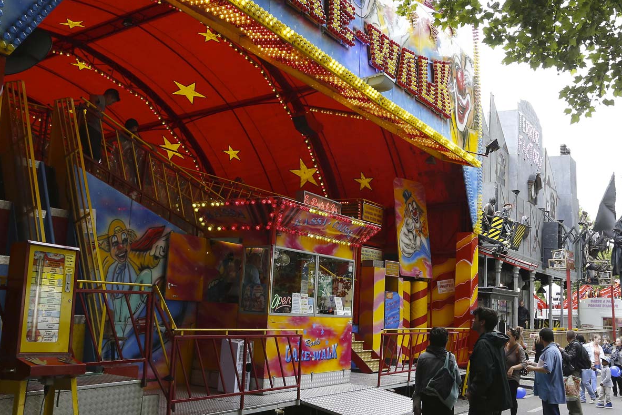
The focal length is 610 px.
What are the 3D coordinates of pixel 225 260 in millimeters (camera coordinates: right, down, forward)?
(-1508, 935, 10780)

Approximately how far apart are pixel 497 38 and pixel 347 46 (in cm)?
370

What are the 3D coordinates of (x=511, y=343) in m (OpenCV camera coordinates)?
(3.38, 2.28, 10.24)

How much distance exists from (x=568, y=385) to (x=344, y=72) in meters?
7.54

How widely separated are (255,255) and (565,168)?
2817 cm

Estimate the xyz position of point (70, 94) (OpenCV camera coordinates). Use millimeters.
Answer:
(-5916, -2792, 14953)

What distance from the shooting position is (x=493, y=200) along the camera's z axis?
68.0ft

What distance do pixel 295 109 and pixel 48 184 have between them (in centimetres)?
684

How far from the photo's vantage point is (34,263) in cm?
535

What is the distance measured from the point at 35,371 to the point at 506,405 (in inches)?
174

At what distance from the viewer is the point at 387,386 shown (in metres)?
11.8

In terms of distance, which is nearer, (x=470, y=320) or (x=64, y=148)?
(x=64, y=148)

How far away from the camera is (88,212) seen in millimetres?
8690

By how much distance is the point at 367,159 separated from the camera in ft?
51.9

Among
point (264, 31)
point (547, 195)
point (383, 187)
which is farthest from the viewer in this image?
point (547, 195)

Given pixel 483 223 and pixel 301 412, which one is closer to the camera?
pixel 301 412

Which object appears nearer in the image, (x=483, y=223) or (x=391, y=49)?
(x=391, y=49)

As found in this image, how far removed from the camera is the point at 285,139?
15398mm

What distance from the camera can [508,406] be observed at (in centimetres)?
627

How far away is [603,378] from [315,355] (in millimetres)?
8041

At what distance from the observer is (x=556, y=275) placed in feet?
93.5

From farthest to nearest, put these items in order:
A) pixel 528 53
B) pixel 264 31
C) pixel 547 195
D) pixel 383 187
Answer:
pixel 547 195 → pixel 383 187 → pixel 264 31 → pixel 528 53

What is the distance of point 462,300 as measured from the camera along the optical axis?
53.9ft
